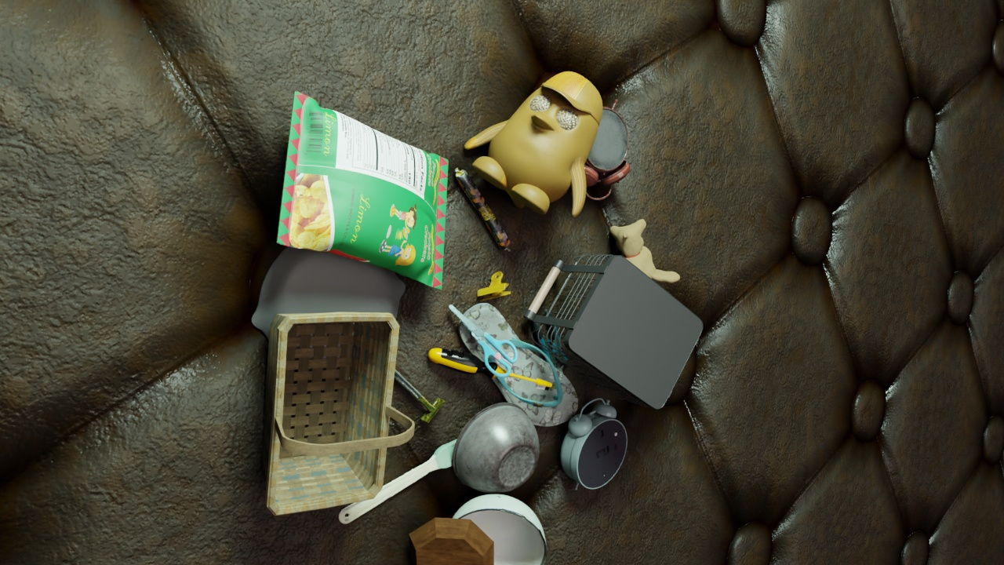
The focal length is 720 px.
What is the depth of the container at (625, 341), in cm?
113.2
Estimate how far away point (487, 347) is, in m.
1.059
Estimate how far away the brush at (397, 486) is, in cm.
104.9
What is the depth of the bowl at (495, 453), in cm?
108.6
